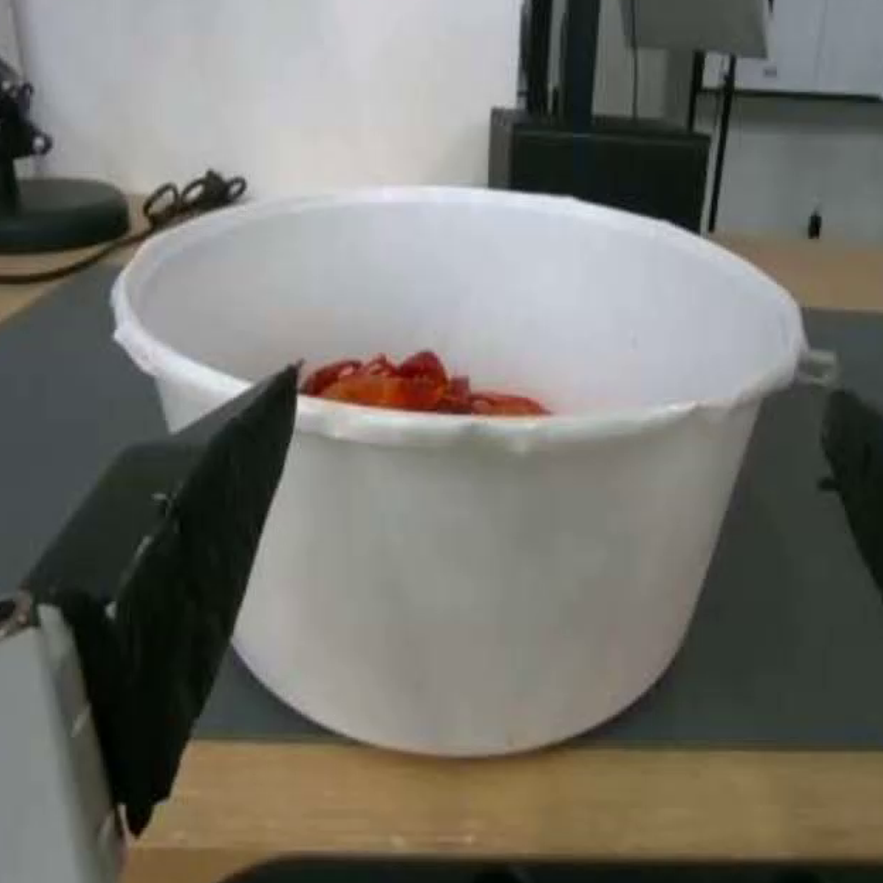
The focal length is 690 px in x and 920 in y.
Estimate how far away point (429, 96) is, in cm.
75.2
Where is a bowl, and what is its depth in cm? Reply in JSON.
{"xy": [464, 524], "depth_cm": 17.1}
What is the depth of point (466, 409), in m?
0.313
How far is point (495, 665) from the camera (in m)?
0.195
